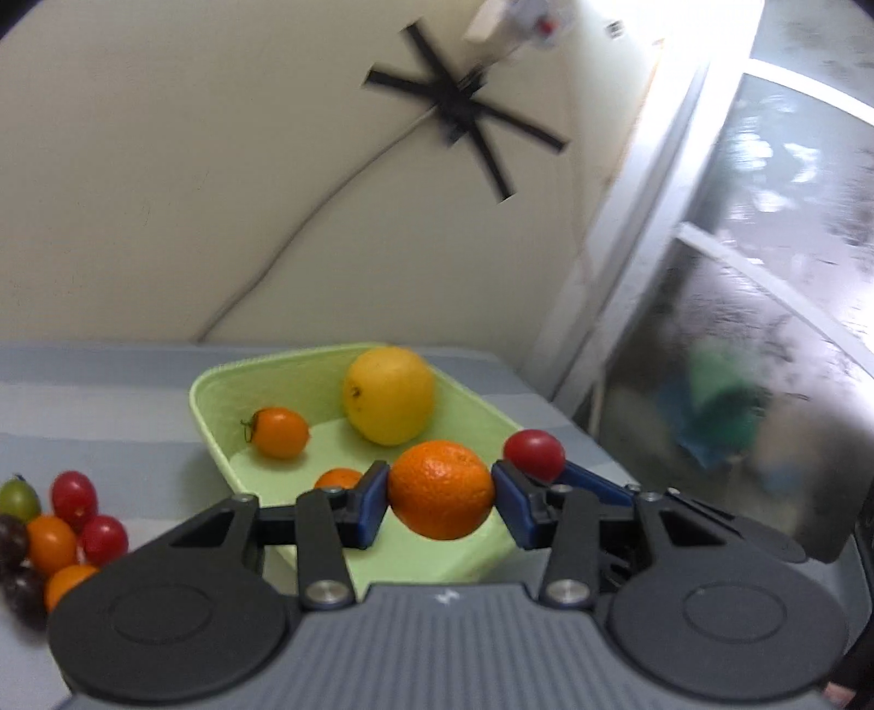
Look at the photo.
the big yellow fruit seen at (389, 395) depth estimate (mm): 244
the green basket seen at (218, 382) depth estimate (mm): 198
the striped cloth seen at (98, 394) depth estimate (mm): 207
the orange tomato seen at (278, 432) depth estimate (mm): 216
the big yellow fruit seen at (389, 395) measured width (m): 0.062
